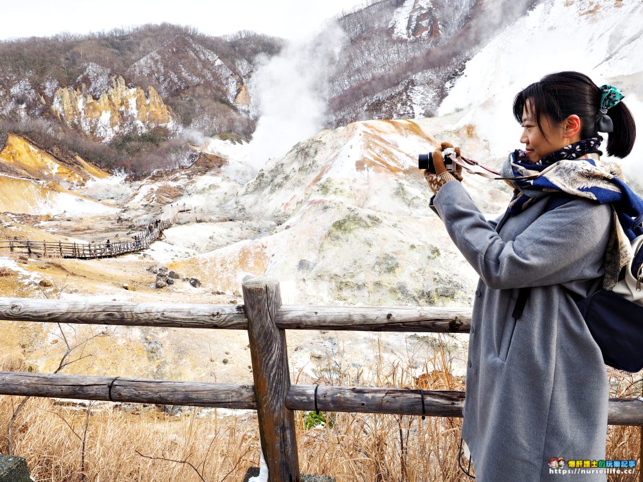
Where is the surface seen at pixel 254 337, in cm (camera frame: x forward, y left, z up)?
(196, 32, -46)

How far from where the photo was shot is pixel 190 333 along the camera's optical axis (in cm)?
867

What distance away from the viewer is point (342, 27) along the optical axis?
6975 cm

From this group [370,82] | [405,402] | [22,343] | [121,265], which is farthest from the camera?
[370,82]

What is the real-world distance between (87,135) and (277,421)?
5862 cm

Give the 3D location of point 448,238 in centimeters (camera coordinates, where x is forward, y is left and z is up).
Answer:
(1373, -423, 8)

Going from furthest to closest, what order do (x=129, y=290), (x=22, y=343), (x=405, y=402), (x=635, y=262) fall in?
1. (x=129, y=290)
2. (x=22, y=343)
3. (x=405, y=402)
4. (x=635, y=262)

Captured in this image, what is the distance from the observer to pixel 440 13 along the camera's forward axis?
195ft

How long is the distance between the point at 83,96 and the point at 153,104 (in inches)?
327

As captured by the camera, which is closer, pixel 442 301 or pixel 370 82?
pixel 442 301

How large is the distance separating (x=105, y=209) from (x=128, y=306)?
33757 millimetres

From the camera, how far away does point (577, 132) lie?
1.34 m

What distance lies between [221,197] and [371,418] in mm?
28765

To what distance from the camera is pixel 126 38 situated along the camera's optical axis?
2808 inches

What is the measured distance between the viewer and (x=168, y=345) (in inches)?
323

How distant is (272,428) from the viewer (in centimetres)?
210

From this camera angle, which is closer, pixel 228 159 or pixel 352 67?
pixel 228 159

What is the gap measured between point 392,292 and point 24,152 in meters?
40.6

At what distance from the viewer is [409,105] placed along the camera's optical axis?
150ft

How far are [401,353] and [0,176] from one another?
31604 mm

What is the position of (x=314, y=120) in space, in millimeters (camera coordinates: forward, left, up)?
(56844, 932, 16648)

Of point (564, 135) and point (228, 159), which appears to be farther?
point (228, 159)

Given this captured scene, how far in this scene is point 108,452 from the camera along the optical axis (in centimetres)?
265
